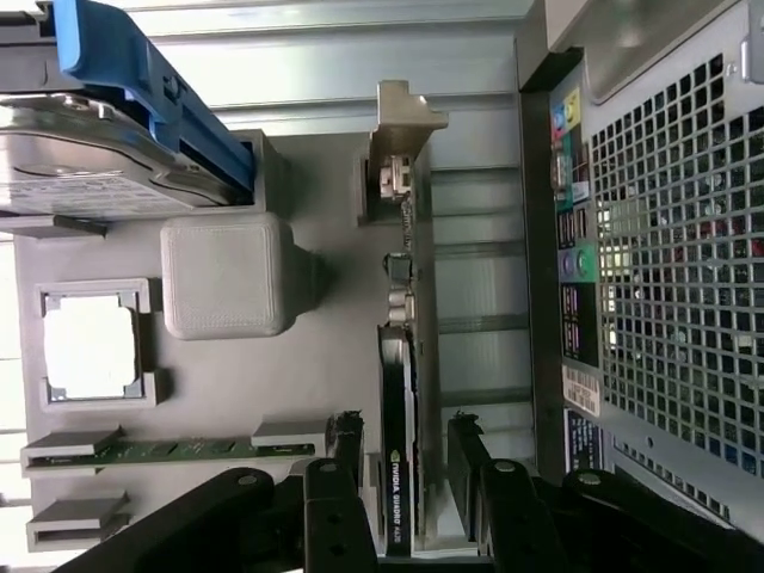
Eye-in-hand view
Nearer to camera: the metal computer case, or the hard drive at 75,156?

The hard drive.

